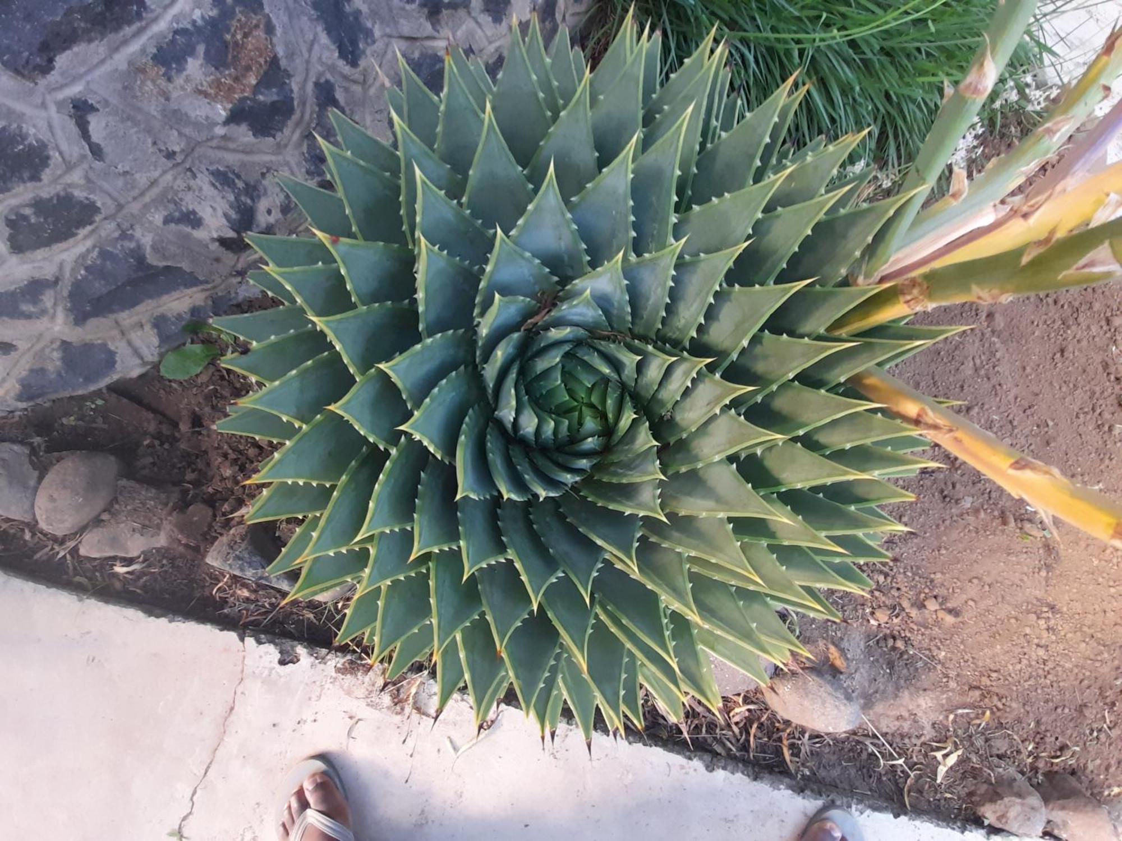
Guess how far the green pointed leaf at pixel column 656, row 188 is from the lens. Answer in millimetres.
825 millimetres

